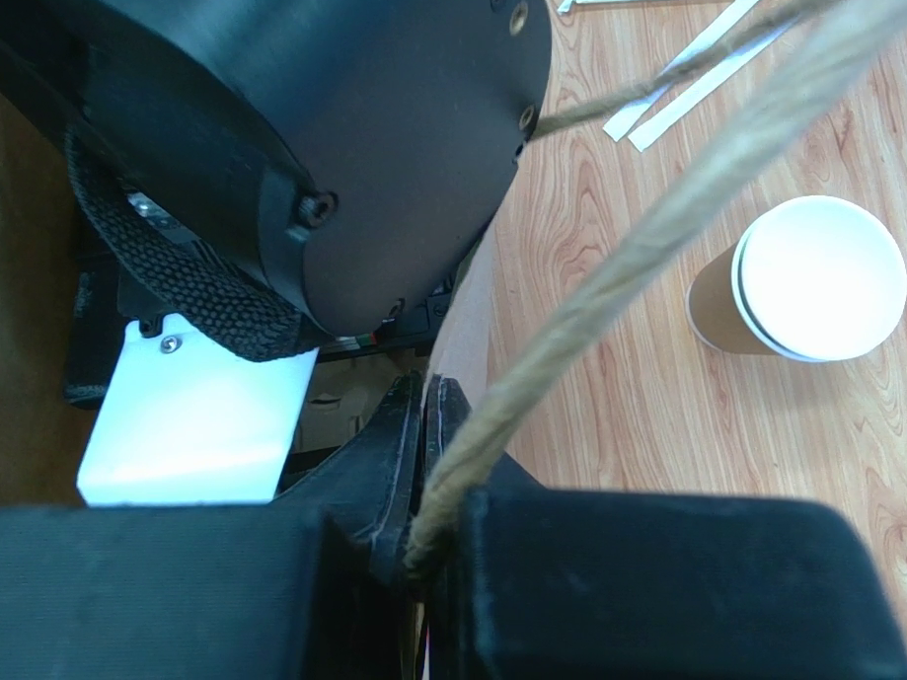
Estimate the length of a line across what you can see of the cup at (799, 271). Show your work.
Physical size ≈ 8.8 cm
Endpoints: (789, 357), (808, 197)
Size in the image = √((808 - 789)² + (357 - 197)²) = 161 px
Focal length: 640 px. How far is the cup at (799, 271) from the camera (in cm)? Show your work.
Depth = focal length · physical size / size in the image = 640 · 8.8 / 161 = 35.0 cm
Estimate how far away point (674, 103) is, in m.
0.455
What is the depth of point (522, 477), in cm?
8.8
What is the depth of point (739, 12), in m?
0.466
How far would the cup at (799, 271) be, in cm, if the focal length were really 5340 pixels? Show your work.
Depth = focal length · physical size / size in the image = 5340 · 8.8 / 161 = 291.9 cm
